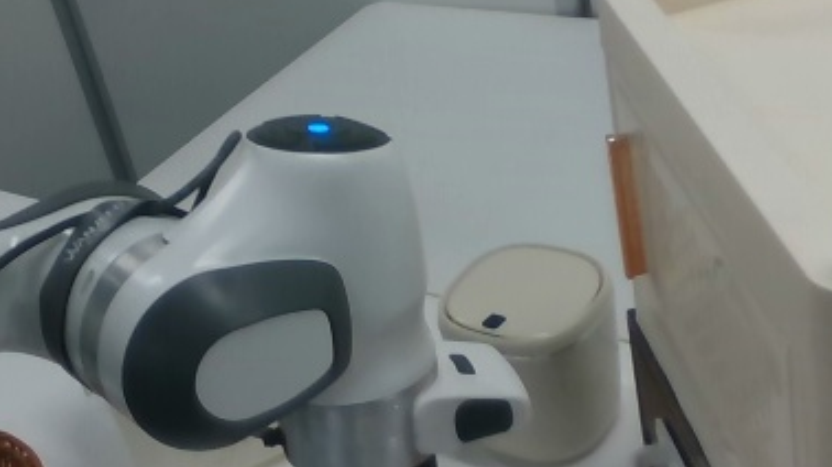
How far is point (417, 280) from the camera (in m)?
0.653
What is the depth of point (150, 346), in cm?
57.9
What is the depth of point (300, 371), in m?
0.606
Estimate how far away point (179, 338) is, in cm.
57.7
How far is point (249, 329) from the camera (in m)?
0.584
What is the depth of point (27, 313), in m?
0.661
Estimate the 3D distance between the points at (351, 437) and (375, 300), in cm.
7.5
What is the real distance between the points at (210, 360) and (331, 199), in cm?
9.4
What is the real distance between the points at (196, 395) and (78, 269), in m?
0.094
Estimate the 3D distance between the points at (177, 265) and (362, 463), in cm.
15.2
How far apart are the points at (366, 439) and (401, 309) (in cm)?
6.9
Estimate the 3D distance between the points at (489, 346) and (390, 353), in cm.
9.7
